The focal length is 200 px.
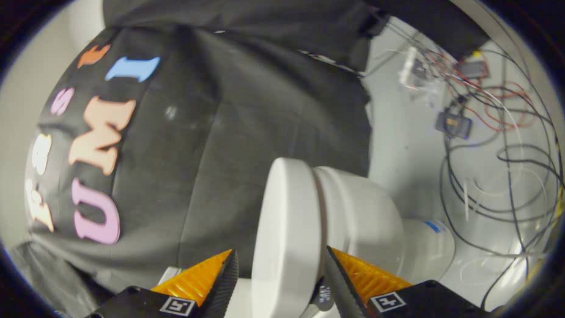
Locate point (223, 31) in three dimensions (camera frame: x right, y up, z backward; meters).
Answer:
(-0.321, 0.822, -0.858)

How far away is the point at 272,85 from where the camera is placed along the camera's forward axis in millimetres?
845

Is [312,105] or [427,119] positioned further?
[312,105]

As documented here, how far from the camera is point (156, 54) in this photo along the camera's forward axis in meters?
0.746

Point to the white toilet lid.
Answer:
[284, 233]

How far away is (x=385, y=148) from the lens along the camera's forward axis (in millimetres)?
735

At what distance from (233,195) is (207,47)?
85.5 centimetres

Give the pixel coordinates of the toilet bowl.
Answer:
[361, 221]

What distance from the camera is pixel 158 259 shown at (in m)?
0.613

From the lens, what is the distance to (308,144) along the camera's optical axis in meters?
0.845

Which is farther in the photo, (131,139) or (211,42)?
(211,42)

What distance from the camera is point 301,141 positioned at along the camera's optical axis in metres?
0.841

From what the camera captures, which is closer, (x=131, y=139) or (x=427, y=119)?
(x=427, y=119)

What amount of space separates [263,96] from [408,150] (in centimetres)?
63.8

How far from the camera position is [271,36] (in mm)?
879

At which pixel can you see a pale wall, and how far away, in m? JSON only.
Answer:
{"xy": [406, 147], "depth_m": 0.605}

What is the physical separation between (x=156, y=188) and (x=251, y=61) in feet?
2.499

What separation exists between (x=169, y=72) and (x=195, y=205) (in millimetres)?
710

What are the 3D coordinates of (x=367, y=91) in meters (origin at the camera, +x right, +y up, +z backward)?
(0.450, 0.421, -0.946)

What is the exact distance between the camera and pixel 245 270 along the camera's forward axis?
70.5cm
